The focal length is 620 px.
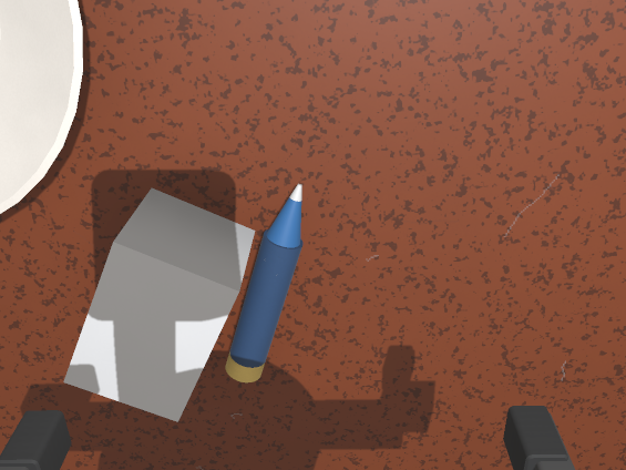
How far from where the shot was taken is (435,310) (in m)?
0.28

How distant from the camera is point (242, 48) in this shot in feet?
0.75

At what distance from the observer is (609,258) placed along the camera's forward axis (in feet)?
0.86

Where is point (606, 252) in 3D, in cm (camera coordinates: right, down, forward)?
(12.5, 0.7, 26.0)

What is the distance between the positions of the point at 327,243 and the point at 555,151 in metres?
0.10

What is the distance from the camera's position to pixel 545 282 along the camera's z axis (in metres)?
0.27

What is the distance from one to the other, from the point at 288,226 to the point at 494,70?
0.321ft

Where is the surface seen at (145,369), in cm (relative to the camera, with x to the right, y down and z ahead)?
(-6.2, 5.0, 23.2)

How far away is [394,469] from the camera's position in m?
0.32

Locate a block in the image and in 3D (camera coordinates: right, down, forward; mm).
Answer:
(160, 305), at (-54, 25, 219)

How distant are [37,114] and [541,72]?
0.18 m

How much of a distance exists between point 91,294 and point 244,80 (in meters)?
0.12

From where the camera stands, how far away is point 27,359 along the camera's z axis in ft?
0.96

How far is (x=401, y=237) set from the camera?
0.26m

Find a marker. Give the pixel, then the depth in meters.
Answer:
[267,292], 0.254 meters

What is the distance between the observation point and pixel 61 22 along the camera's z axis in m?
0.21
